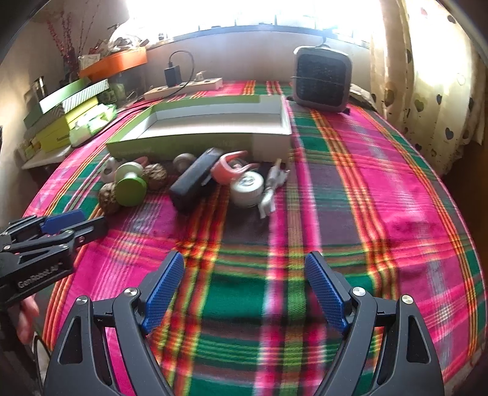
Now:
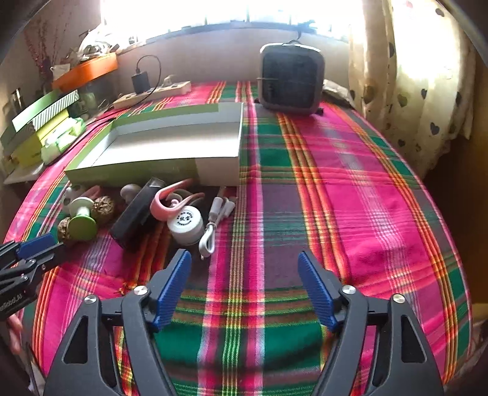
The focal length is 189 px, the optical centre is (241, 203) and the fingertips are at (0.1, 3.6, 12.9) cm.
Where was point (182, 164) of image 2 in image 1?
[237, 139]
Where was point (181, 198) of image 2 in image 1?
[242, 165]
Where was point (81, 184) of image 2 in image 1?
[123, 157]
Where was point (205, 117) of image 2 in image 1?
[247, 107]
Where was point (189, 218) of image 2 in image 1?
[252, 180]
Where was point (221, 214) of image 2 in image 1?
[277, 182]
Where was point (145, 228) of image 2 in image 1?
[204, 190]
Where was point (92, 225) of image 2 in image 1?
[142, 189]
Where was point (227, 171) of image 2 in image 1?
[279, 147]
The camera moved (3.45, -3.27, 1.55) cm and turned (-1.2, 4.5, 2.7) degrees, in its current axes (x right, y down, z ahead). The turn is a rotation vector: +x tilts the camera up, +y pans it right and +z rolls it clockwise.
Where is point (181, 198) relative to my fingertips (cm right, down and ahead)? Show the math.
Same point in image 1: (242, 165)
Lens distortion: small
With the camera's turn undone = (242, 165) rotated by (1.2, -4.5, -2.7) degrees = (225, 161)
Shift in x = 225 - 181 = 44 px
Pixels from centre = 225 - 241 = -16 px
Depth = (focal length * move right - pixels from centre * move ahead) / shift = (189 * 3.45 - (-16) * 1.55) / 44 = (652.05 - (-24.8)) / 44 = 676.85 / 44 = 15.4 cm
Right of the camera ≈ -5.1 cm
Down from the camera ≈ -0.5 cm
From the fingertips = (right, down, depth) - fingertips = (-5.1, -0.5, 15.4) - (0.1, 3.6, 12.9) = (-5.2, -4.1, 2.5) cm
Would closing now pinch that exact spot? no
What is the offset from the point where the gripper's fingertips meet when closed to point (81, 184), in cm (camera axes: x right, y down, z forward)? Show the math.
Same point in image 1: (123, 157)
Lens distortion: too large to triangulate
Depth ≈ 18.3 cm
Right of the camera ≈ -21.5 cm
Down from the camera ≈ -2.5 cm
From the fingertips = (right, down, depth) - fingertips = (-21.5, -2.5, 18.3) - (0.1, 3.6, 12.9) = (-21.6, -6.1, 5.4) cm
Would closing now pinch that exact spot? no
